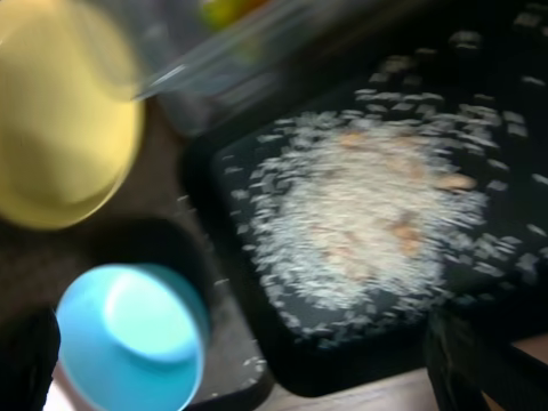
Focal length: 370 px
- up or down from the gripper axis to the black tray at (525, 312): down
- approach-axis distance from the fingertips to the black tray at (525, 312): 4 in
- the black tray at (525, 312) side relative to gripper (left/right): right
